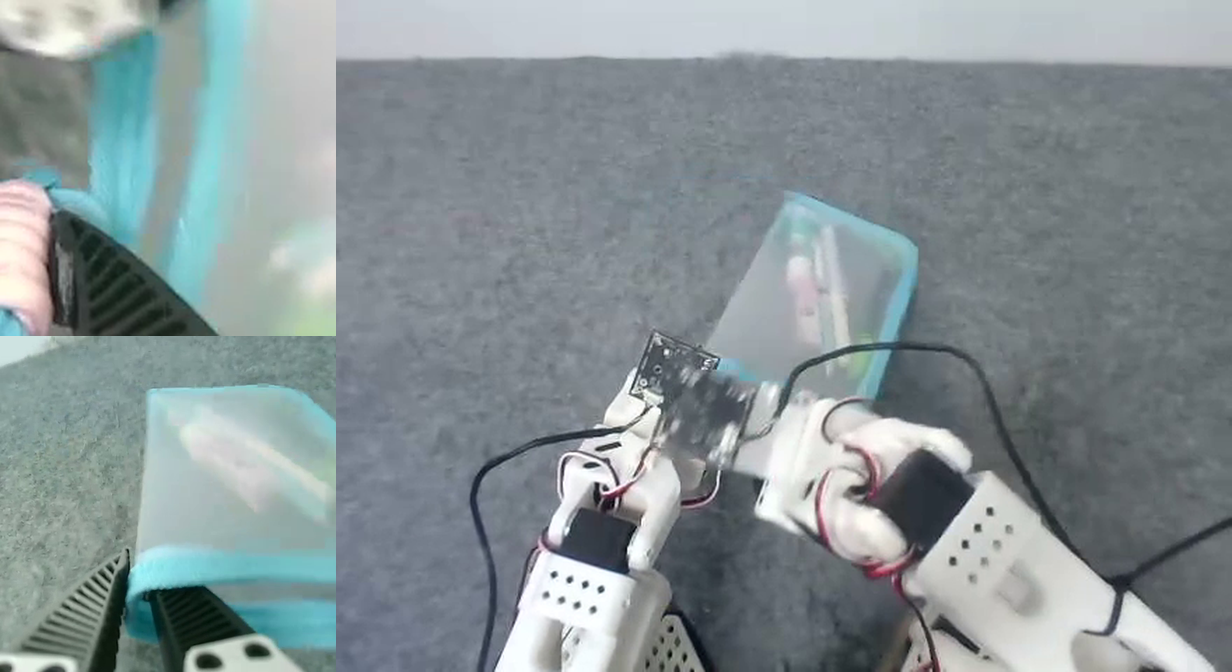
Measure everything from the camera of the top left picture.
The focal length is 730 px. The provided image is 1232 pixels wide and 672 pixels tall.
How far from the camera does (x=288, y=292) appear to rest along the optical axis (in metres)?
0.257

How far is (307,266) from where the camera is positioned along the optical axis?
0.261 m

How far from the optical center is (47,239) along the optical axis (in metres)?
0.130

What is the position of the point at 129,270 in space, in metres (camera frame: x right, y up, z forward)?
(-0.006, -0.016, 0.116)

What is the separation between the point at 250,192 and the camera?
0.254 meters

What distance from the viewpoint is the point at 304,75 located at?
261mm

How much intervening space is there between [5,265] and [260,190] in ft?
0.497

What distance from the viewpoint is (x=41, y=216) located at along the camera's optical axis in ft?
0.448

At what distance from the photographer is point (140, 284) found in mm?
112

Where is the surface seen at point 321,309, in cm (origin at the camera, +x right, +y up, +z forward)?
(5.1, -4.8, 26.6)

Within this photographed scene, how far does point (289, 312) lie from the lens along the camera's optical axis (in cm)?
25.8

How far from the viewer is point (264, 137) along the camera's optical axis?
255 mm

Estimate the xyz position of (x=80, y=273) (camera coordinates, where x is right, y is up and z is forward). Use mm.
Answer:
(-13, -16, 113)

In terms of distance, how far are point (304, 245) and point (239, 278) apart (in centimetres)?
2.8

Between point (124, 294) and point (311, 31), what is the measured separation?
17.3 centimetres
